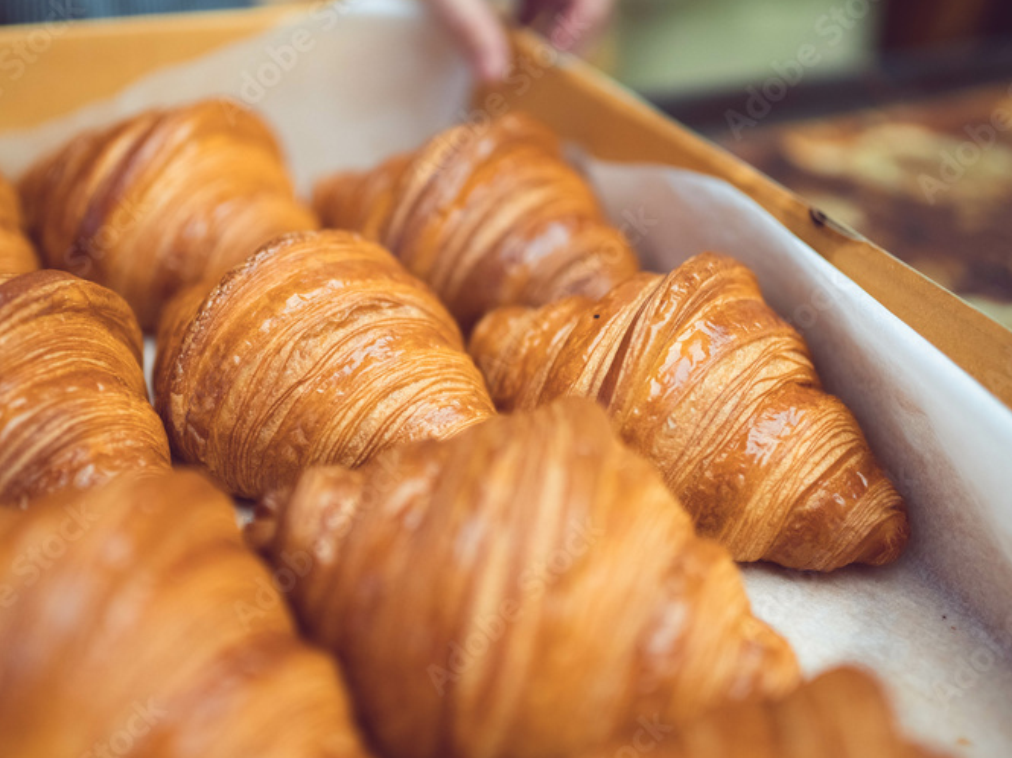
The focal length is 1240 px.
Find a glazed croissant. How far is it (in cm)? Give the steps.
Pixel: (515, 595)
Edges: (250, 536), (789, 650)
Size in pixels = √((789 - 250)² + (650 - 536)²) = 551 px
Actual size ≈ 12.0 cm
Distance = focal length · actual size / size in pixels = 1240 · 12.0 / 551 = 27.0 cm
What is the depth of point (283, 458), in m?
0.358
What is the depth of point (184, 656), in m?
0.248
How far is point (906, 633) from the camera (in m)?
0.340
